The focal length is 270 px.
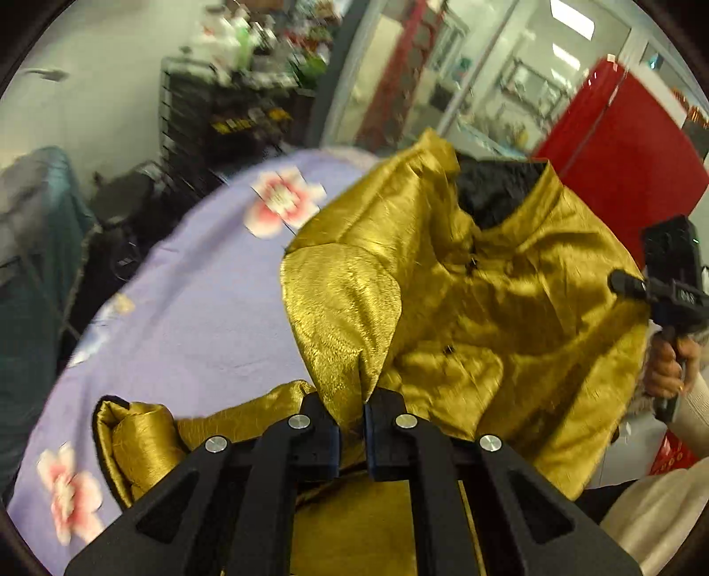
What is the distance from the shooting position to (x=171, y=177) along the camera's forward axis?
945 mm

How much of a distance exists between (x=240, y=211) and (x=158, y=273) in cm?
17.8

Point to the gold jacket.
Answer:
(465, 310)

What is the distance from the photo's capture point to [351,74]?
144.3 cm

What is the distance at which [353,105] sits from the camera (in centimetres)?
176.9

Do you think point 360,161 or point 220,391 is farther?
point 360,161

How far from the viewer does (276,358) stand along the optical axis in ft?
1.121

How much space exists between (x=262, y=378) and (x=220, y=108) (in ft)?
2.674

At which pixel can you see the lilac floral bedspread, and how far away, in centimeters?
[191,319], 32.9 centimeters

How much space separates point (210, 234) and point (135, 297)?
6.33 inches

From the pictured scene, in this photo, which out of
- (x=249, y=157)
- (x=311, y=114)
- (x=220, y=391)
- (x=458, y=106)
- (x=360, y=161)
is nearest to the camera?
(x=220, y=391)

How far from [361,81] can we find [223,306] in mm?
2068

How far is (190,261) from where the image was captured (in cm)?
36.6

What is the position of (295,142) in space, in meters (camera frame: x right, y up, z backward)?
(-0.489, 1.319, -1.992)

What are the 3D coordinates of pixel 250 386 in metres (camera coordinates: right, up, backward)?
(-0.128, -0.108, -0.310)

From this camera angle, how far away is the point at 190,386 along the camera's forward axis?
0.283m

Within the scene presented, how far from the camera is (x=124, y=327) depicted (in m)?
0.286

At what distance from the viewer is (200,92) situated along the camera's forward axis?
1.852 ft

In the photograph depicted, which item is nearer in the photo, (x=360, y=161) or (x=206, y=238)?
(x=206, y=238)
